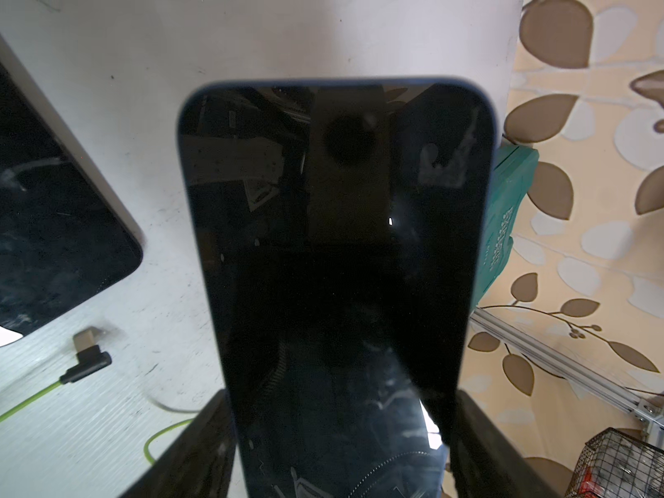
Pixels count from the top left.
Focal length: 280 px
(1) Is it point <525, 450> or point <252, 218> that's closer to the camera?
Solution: Point <252, 218> is closer to the camera.
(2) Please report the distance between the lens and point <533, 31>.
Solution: Estimated at 36.4 cm.
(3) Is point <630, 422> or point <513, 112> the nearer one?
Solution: Closer: point <513, 112>
